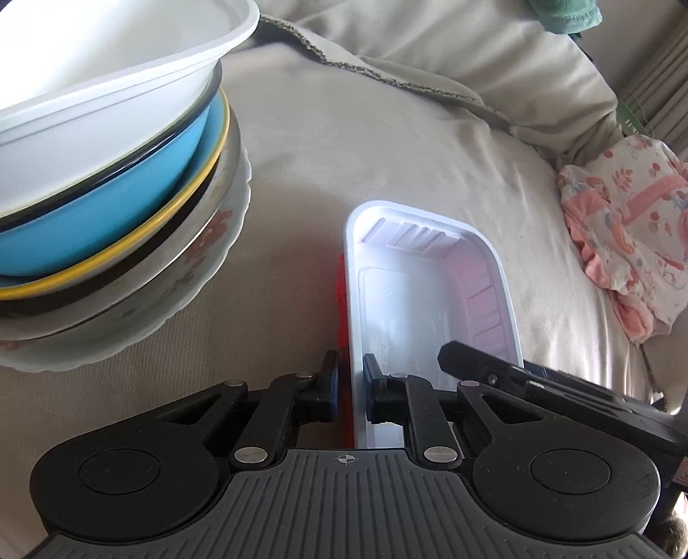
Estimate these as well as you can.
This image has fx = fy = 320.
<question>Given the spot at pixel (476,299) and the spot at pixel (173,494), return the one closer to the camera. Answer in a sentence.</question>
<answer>Weighing the spot at pixel (476,299) against the spot at pixel (173,494) for camera distance, the nearer is the spot at pixel (173,494).</answer>
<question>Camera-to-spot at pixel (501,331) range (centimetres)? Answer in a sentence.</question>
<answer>The z-distance from the camera to the spot at pixel (501,331) is 17.4 cm.</answer>
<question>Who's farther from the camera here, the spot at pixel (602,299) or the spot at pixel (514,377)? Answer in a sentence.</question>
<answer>Given the spot at pixel (602,299) and the spot at pixel (514,377), the farther one from the lens is the spot at pixel (602,299).</answer>
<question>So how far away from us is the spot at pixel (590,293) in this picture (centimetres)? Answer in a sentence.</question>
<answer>Relative to the camera, the spot at pixel (590,293) sits at a depth of 34.3 cm.</answer>
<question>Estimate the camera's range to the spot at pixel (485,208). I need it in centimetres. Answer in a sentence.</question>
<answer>The scene depth at the spot at pixel (485,208) is 29.9 cm.</answer>
